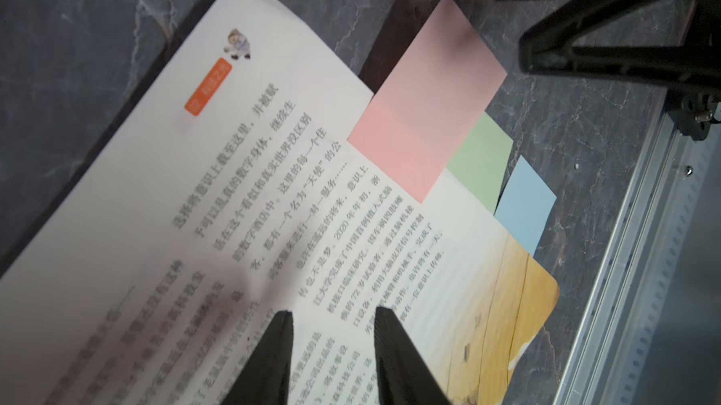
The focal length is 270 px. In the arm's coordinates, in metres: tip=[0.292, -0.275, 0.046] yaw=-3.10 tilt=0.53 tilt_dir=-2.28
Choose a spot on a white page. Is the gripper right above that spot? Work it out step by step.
White page: pixel (124, 317)
Going straight down, the gripper lands at: (310, 282)
Offset right in the picture ≈ -0.070 m
Offset up in the picture ≈ 0.001 m
Picture right, in the arm's axes = (cos(yaw), sin(yaw)) = (cos(-3.10), sin(-3.10)) = (-0.999, -0.042)
Picture up, in the arm's axes = (-sin(yaw), cos(yaw)) = (0.042, -0.999)
Move = offset right × picture right + offset up × picture up = -0.070 × (-0.999, -0.042) + 0.001 × (0.042, -0.999) = (0.070, 0.002) m
Target = tip + move = (0.292, -0.275) + (0.070, 0.002) = (0.362, -0.273) m
Distance to move = √(0.070² + 0.002²) = 0.070 m
Lined up (within 0.02 m)? 0.070 ≥ 0.02, so no
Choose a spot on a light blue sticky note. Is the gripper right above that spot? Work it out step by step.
Light blue sticky note: pixel (526, 203)
Going straight down, the gripper lands at: (310, 282)
Offset right in the picture ≈ 0.153 m
Offset up in the picture ≈ 0.020 m
Picture right, in the arm's axes = (cos(yaw), sin(yaw)) = (cos(-3.10), sin(-3.10)) = (-0.999, -0.042)
Picture up, in the arm's axes = (-sin(yaw), cos(yaw)) = (0.042, -0.999)
Move = offset right × picture right + offset up × picture up = 0.153 × (-0.999, -0.042) + 0.020 × (0.042, -0.999) = (-0.152, -0.026) m
Target = tip + move = (0.292, -0.275) + (-0.152, -0.026) = (0.140, -0.301) m
Distance to move = √((-0.152)² + (-0.026)²) = 0.154 m
Lined up (within 0.02 m)? 0.154 ≥ 0.02, so no
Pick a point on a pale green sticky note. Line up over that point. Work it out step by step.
Pale green sticky note: pixel (480, 160)
Going straight down, the gripper lands at: (310, 282)
Offset right in the picture ≈ 0.105 m
Offset up in the picture ≈ 0.049 m
Picture right, in the arm's axes = (cos(yaw), sin(yaw)) = (cos(-3.10), sin(-3.10)) = (-0.999, -0.042)
Picture up, in the arm's axes = (-sin(yaw), cos(yaw)) = (0.042, -0.999)
Move = offset right × picture right + offset up × picture up = 0.105 × (-0.999, -0.042) + 0.049 × (0.042, -0.999) = (-0.103, -0.053) m
Target = tip + move = (0.292, -0.275) + (-0.103, -0.053) = (0.189, -0.328) m
Distance to move = √((-0.103)² + (-0.053)²) = 0.116 m
Lined up before the move (within 0.02 m)? 0.116 ≥ 0.02, so no
